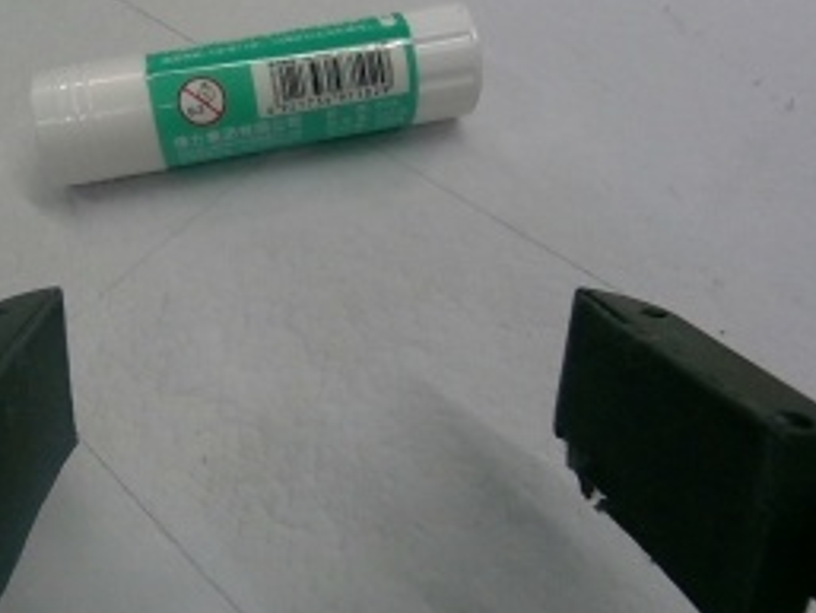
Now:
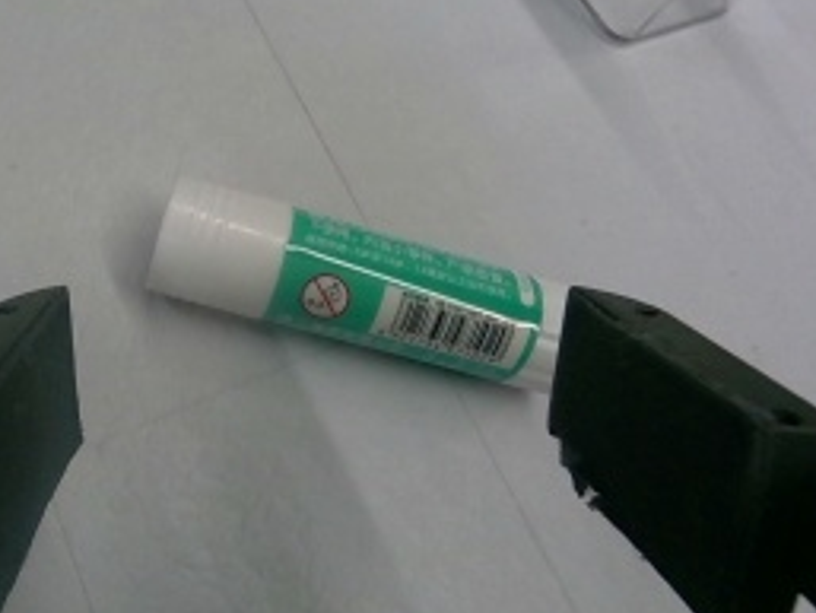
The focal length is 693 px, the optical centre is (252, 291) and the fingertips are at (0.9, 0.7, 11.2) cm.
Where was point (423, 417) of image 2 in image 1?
[364, 186]
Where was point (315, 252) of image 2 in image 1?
[175, 70]
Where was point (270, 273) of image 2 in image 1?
[143, 105]
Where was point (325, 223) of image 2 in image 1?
[176, 50]
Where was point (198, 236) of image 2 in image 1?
[65, 104]
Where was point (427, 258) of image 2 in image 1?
[280, 33]
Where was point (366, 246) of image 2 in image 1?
[219, 46]
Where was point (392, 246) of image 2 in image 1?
[243, 41]
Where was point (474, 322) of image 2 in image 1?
[346, 60]
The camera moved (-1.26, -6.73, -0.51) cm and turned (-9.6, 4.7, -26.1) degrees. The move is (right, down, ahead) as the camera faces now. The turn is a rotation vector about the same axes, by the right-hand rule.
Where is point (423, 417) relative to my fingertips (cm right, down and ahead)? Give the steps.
Same point in image 1: (364, 186)
Lens distortion: small
With the camera's turn undone = (364, 186) rotated by (9.6, -4.7, 26.1) degrees = (373, 119)
Shift in y = 119 - 417 = -298 px
Pixels from centre = 119 - 291 = -172 px
Depth = (focal length * move down - pixels from centre * move ahead) / shift = (693 * (-6.73) - (-172) * (-0.51)) / (-298) = (-4663.89 - 87.72) / (-298) = -4751.61 / (-298) = 15.9 cm
Right of the camera = (x - centre x) * depth / focal length = (423 - 252) * 15.9 / 693 = 3.9 cm
Down from the camera = (y - centre y) * depth / focal length = (417 - 291) * 15.9 / 693 = 2.9 cm
Offset = (right, down, depth) - fingertips = (3.9, 2.9, 15.9) - (0.9, 0.7, 11.2) = (3.0, 2.2, 4.7) cm
Would the fingertips close on that exact spot? no
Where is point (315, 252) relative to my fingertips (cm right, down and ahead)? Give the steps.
Same point in image 1: (175, 70)
Lens distortion: small
With the camera's turn undone = (175, 70) rotated by (9.6, -4.7, 26.1) degrees = (253, -91)
Shift in y = -91 - 252 = -343 px
Pixels from centre = -91 - 291 = -382 px
Depth = (focal length * move down - pixels from centre * move ahead) / shift = (693 * (-6.73) - (-382) * (-0.51)) / (-343) = (-4663.89 - 194.82) / (-343) = -4858.71 / (-343) = 14.2 cm
Right of the camera = (x - centre x) * depth / focal length = (315 - 252) * 14.2 / 693 = 1.3 cm
Down from the camera = (y - centre y) * depth / focal length = (252 - 291) * 14.2 / 693 = -0.8 cm
Offset = (right, down, depth) - fingertips = (1.3, -0.8, 14.2) - (0.9, 0.7, 11.2) = (0.4, -1.5, 3.0) cm
Would the fingertips close on that exact spot? no
